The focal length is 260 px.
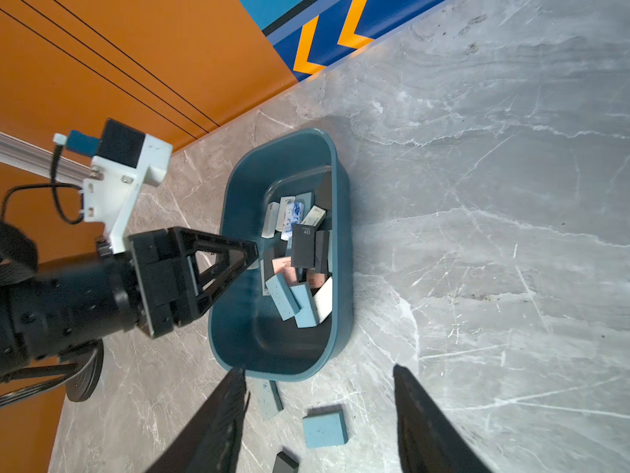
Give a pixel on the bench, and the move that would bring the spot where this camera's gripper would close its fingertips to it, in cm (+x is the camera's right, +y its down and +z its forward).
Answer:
(522, 245), offset (17.6, -4.1, 12.9)

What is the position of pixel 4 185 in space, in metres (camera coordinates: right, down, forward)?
(-0.658, -0.100, 0.568)

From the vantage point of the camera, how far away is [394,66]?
0.338m

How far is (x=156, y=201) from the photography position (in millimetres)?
574

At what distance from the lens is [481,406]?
0.703 ft

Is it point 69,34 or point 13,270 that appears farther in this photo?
point 69,34

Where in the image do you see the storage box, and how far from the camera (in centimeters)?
[276,362], 28.3 centimeters

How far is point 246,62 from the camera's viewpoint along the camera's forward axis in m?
0.431

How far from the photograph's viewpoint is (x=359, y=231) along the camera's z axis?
30.7cm

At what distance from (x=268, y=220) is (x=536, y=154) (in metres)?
0.298

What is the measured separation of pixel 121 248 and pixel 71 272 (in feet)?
0.105

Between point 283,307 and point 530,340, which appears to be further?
point 283,307

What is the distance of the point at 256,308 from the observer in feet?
1.150

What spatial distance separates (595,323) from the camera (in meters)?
0.192

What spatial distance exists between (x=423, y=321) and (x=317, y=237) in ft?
0.438

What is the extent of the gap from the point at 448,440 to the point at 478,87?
0.321 meters

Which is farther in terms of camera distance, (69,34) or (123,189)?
(69,34)

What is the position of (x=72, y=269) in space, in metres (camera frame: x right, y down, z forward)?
(-0.155, 0.020, 0.172)

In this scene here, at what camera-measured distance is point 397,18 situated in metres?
0.368
